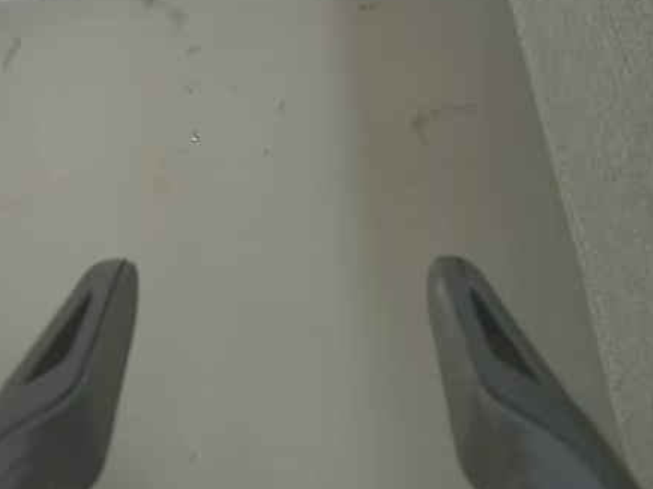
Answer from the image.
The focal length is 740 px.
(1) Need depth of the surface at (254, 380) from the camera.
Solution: 15.0 inches.
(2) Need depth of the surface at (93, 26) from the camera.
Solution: 20.6 inches.
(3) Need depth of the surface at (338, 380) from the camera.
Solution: 14.7 inches.
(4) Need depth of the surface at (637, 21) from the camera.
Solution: 7.3 inches.
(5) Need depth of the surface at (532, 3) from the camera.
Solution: 11.5 inches.
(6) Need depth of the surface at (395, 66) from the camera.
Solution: 18.3 inches.
